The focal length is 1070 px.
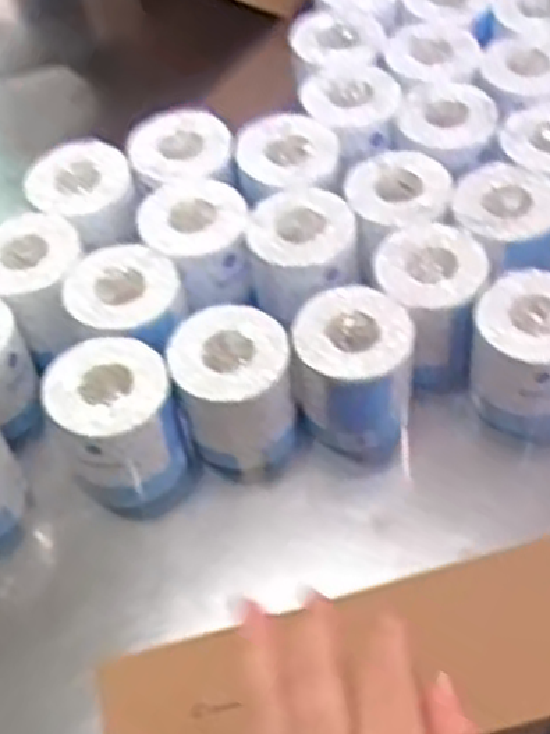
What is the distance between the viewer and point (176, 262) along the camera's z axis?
3.141 feet

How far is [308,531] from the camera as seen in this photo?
35.25 inches

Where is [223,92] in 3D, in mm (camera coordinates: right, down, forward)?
(-74, -409, 1653)

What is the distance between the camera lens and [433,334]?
92.2 centimetres

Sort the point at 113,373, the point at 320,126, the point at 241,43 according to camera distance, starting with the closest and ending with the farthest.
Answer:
the point at 113,373
the point at 320,126
the point at 241,43

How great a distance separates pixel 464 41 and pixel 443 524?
0.533m

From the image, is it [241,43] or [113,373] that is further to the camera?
[241,43]

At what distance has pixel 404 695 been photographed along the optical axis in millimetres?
387

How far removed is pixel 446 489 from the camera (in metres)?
0.927

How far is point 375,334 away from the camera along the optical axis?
88.3 centimetres

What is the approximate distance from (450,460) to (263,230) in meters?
0.263

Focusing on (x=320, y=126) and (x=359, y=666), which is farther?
(x=320, y=126)

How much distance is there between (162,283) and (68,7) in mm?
747

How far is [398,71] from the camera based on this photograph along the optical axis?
1119 mm

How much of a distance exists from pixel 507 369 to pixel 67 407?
1.166 ft

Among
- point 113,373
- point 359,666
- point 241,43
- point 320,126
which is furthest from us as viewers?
point 241,43

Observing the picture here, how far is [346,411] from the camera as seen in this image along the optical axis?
899 mm

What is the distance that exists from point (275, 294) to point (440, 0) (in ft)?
1.451

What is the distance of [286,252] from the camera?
955 mm

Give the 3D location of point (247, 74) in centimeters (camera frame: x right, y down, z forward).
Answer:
(-3.8, -43.0, 162.9)

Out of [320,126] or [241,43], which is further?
[241,43]

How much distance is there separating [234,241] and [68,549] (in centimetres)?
30.4

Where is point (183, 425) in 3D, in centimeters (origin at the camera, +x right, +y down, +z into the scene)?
(-7.7, 5.1, 91.7)
